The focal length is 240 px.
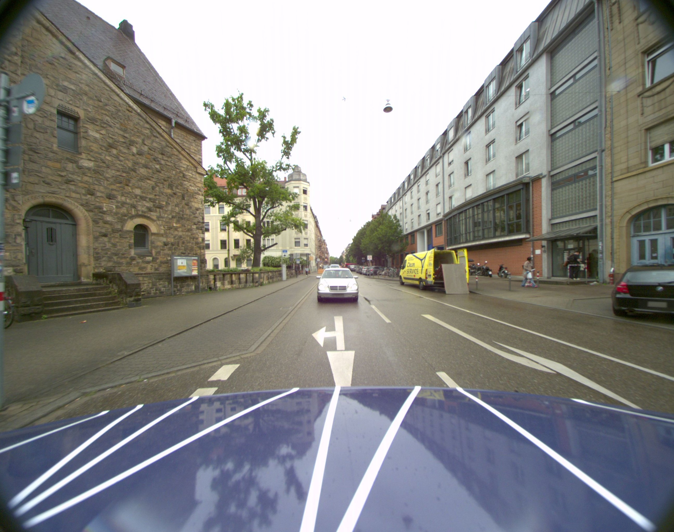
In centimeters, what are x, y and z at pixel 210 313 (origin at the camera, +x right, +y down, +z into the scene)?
(-444, 156, 823)

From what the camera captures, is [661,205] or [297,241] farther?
[297,241]

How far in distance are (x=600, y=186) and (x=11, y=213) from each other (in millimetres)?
24137

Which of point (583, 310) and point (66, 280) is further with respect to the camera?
point (66, 280)

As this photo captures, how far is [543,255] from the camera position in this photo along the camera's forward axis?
16360mm

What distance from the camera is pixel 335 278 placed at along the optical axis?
12976mm

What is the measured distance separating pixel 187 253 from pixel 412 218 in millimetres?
38686

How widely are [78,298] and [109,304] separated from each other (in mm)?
763

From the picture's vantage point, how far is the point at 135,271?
405 inches

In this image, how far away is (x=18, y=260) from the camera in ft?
22.4

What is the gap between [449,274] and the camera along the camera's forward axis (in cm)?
1287

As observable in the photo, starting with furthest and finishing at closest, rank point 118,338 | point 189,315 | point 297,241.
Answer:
point 297,241 → point 189,315 → point 118,338

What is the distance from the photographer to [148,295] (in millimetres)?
10627

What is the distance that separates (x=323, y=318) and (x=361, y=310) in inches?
73.2

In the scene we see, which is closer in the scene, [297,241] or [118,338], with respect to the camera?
[118,338]

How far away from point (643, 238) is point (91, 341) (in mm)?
21023

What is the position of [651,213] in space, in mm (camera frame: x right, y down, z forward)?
(14486, -2562, 10954)

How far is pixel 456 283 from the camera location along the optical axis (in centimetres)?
1274

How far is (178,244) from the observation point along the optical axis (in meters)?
11.9

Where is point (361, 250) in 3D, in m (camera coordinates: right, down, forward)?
(6.72, -5.30, 68.82)

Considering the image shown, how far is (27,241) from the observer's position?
781 cm

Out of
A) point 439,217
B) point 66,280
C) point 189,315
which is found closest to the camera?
point 189,315

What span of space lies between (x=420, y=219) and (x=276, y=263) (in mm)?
27791
